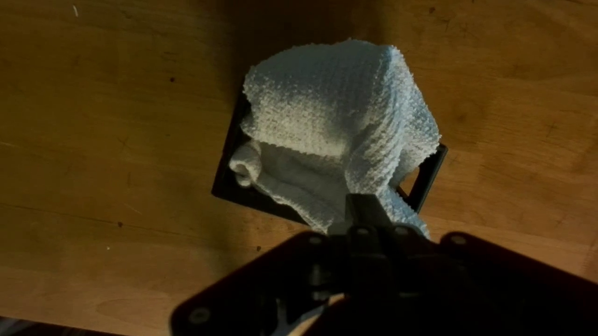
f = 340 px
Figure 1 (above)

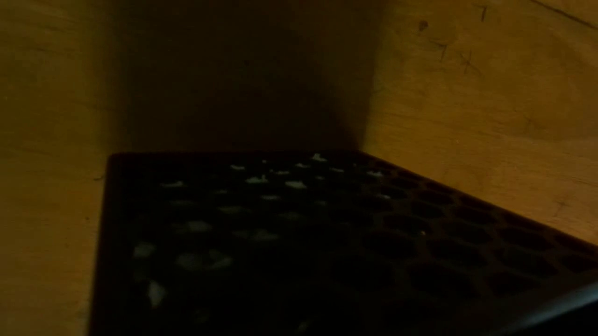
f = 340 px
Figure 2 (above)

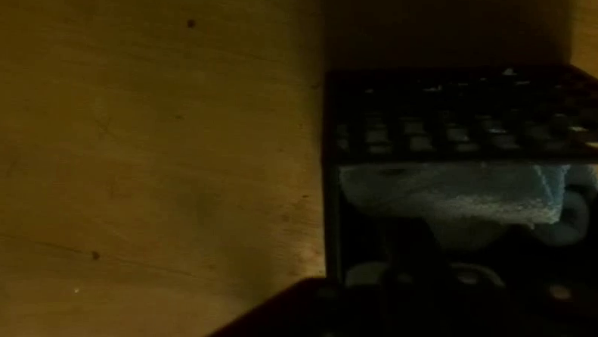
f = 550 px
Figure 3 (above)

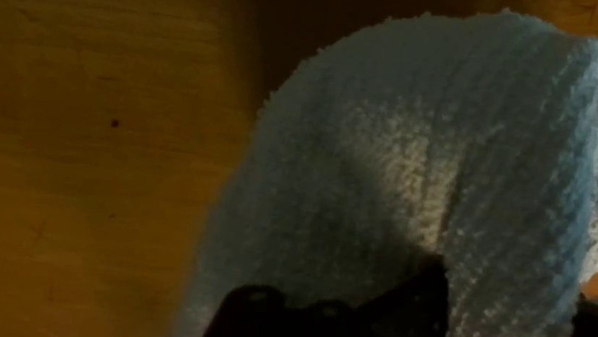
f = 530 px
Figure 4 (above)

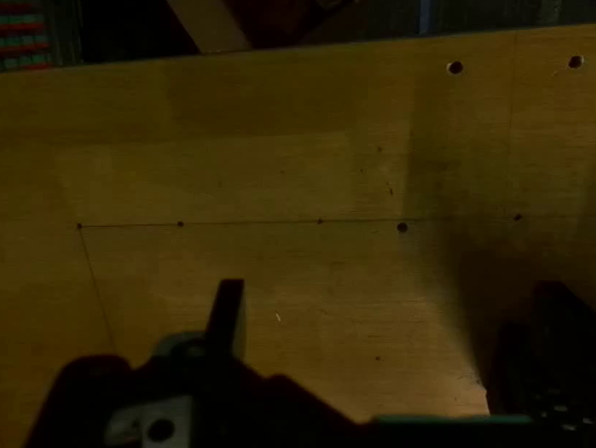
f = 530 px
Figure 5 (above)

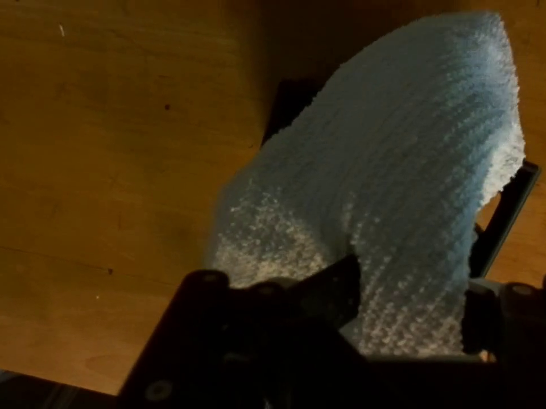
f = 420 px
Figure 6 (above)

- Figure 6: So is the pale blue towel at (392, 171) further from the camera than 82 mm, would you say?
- yes
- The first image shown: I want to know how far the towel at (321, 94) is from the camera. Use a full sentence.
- Looking through the camera, the towel at (321, 94) is about 182 mm away.
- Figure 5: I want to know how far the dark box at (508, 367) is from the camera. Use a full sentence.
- Measured from the camera, the dark box at (508, 367) is 448 mm away.
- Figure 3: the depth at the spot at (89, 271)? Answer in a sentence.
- The distance between the camera and the spot at (89, 271) comes out to 379 mm.
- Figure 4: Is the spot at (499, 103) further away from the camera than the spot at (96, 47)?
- no
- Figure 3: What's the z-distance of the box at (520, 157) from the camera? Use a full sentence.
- The estimated depth of the box at (520, 157) from the camera is 175 mm.
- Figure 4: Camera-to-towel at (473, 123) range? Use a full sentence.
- Measured from the camera, the towel at (473, 123) is 125 mm away.
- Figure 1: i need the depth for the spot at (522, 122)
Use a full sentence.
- The camera is separated from the spot at (522, 122) by 343 mm.
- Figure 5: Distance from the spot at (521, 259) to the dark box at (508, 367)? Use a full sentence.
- The distance of the dark box at (508, 367) from the spot at (521, 259) is about 91 mm.
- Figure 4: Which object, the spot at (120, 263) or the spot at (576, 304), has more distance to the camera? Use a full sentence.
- Of the spot at (120, 263) and the spot at (576, 304), the camera is farther from the spot at (120, 263).
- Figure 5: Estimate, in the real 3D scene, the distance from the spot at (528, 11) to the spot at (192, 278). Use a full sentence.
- The straight-line distance between the spot at (528, 11) and the spot at (192, 278) is 1009 mm.
